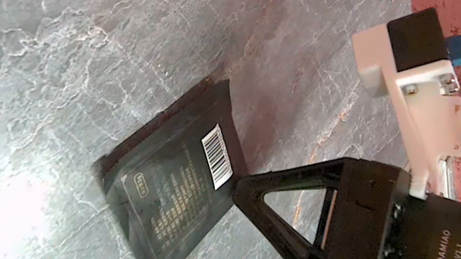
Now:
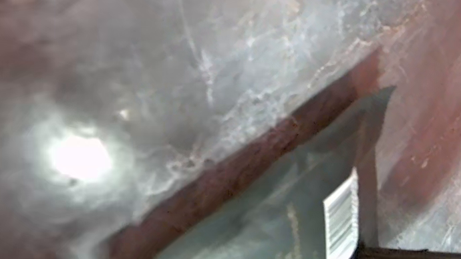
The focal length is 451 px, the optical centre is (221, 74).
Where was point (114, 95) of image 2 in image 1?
out of view
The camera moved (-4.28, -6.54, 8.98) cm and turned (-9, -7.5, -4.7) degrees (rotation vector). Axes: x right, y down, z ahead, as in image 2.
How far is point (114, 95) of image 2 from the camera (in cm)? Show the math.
Same point in image 1: out of view, so can't triangulate
Depth by eye ≈ 8.3 cm
